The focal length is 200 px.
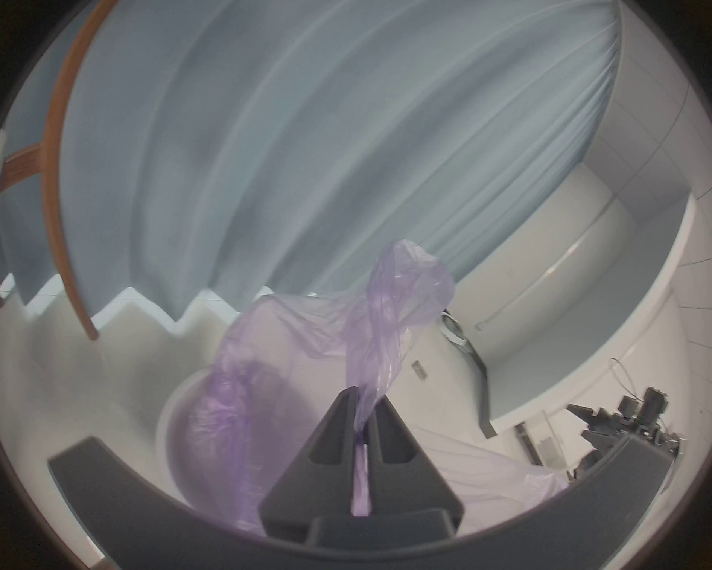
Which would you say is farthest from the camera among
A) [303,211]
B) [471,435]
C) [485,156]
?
[471,435]

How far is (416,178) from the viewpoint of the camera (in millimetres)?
409

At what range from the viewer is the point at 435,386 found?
39.11 inches

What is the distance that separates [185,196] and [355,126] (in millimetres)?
266

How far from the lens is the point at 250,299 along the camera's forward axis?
0.455 meters

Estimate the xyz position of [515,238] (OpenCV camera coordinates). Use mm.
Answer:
(1691, -500, 1685)

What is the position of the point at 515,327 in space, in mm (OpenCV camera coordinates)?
(1676, 443, 1669)

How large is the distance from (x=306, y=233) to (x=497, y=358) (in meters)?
2.281

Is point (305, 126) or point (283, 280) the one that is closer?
point (305, 126)

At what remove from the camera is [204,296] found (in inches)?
17.11

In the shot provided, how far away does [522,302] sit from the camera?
164.4 cm

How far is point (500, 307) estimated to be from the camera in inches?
69.95

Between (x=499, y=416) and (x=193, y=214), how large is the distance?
166.8 centimetres

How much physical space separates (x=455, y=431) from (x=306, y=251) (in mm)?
1122

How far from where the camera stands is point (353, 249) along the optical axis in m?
0.504

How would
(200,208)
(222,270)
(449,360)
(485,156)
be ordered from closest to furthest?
(200,208)
(222,270)
(485,156)
(449,360)

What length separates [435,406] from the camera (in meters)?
0.861

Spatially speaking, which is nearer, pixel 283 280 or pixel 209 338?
pixel 209 338

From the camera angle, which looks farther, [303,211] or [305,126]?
[303,211]

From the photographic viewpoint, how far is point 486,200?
29.98 inches

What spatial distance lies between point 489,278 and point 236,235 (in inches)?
88.15

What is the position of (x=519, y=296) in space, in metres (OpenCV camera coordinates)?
(1.699, 0.118, 1.666)

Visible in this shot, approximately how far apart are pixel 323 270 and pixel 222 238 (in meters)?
0.269
